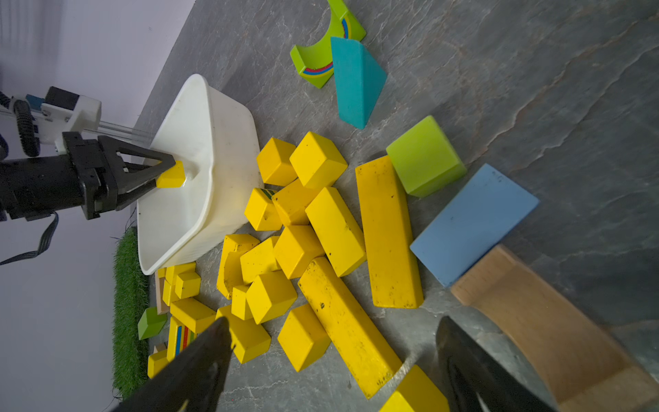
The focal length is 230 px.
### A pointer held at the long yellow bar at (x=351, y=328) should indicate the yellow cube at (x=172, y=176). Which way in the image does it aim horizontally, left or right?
left

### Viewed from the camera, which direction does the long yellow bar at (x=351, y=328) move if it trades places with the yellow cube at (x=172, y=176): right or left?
left

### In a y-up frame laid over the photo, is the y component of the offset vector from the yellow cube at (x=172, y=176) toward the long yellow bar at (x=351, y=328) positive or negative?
negative

